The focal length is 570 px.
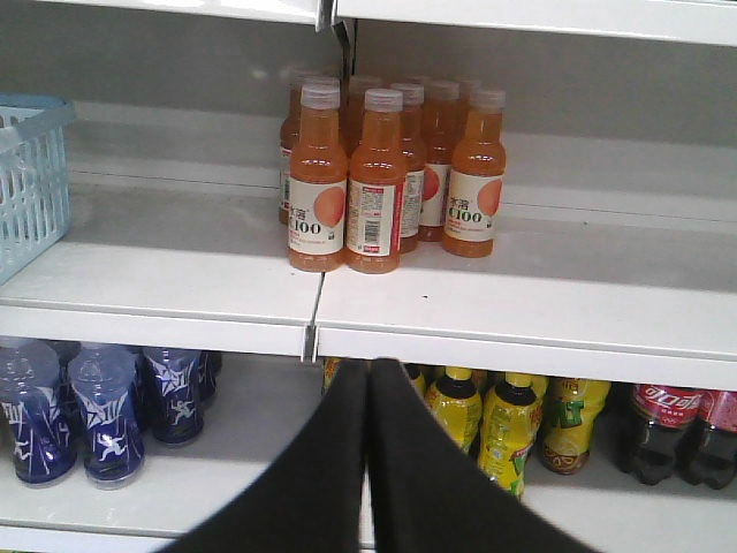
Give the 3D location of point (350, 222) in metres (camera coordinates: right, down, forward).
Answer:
(-0.017, -0.039, 0.626)

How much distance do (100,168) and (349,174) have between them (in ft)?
1.406

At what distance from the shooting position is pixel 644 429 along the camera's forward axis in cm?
75.0

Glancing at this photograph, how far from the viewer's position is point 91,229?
694 mm

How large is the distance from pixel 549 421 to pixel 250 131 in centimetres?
57.2

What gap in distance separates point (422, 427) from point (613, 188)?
2.698ft

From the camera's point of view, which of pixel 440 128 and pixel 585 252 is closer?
pixel 440 128

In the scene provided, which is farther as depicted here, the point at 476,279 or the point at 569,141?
the point at 569,141

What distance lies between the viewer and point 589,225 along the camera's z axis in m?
0.829

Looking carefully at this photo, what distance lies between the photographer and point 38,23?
759 millimetres

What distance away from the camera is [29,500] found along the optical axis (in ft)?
2.253

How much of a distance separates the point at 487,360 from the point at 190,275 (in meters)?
0.319

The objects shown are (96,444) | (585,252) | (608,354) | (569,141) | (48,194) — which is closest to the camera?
(608,354)

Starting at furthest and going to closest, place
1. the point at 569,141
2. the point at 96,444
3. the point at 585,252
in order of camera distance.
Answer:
the point at 569,141 > the point at 585,252 > the point at 96,444

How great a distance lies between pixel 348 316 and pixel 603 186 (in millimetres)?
475

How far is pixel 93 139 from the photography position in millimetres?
822

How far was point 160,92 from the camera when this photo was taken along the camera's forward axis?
0.793 metres

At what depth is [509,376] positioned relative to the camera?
2.143 ft

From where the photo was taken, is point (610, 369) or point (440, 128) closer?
point (610, 369)

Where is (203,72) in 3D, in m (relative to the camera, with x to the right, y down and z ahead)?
(-0.221, -0.254, 0.780)

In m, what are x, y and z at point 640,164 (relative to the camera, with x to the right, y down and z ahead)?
(0.387, -0.133, 0.807)

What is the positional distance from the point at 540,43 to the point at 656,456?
0.564 metres

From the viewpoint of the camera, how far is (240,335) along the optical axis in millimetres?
543
